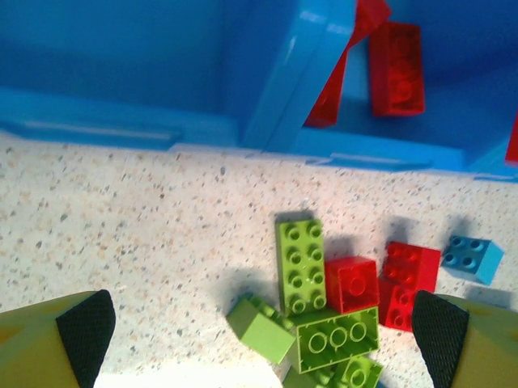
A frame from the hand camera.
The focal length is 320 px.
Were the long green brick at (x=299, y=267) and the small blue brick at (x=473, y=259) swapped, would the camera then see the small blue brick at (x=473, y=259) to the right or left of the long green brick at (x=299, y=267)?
Left.
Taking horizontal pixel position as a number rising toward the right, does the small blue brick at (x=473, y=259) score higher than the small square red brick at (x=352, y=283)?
Yes.
